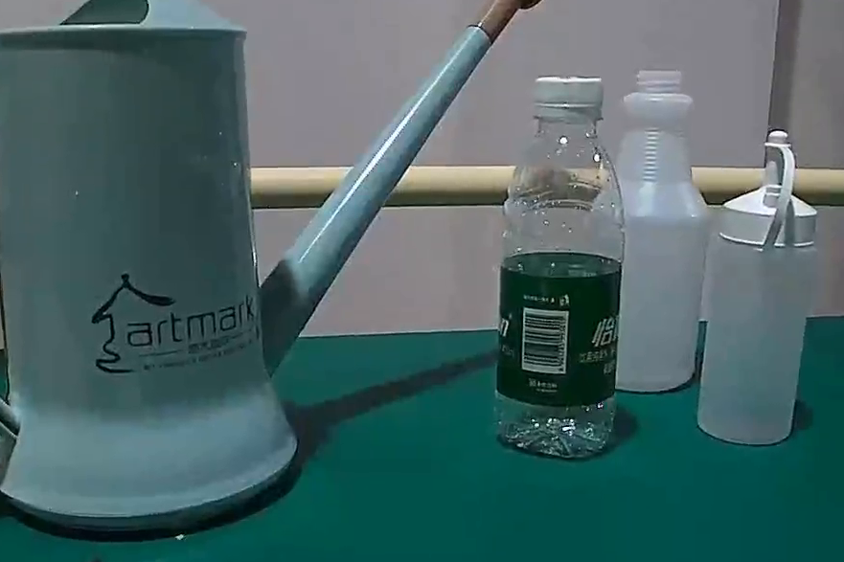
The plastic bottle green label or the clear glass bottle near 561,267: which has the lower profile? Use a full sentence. Of the plastic bottle green label and the clear glass bottle near 561,267, the plastic bottle green label is less tall.
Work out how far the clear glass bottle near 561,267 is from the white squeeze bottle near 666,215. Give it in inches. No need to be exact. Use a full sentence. The clear glass bottle near 561,267 and the white squeeze bottle near 666,215 are 5 inches apart.
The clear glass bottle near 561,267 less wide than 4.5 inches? Yes.
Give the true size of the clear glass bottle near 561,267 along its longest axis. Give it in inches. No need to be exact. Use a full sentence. The longest measurement of the clear glass bottle near 561,267 is around 7 inches.
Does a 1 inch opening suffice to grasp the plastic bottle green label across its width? No.
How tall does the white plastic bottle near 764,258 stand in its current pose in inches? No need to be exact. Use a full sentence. The white plastic bottle near 764,258 rises 5 inches from the tabletop.
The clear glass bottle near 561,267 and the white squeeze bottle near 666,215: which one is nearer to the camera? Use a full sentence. Of the two, the clear glass bottle near 561,267 and the white squeeze bottle near 666,215, the one nearest the camera is the clear glass bottle.
